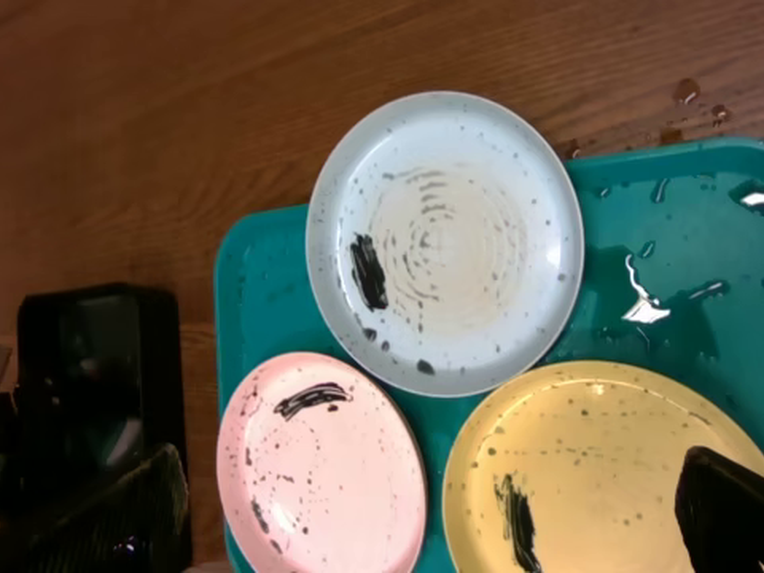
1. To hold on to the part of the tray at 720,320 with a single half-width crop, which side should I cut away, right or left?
Left.
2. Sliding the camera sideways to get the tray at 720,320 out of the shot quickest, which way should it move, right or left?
Left.
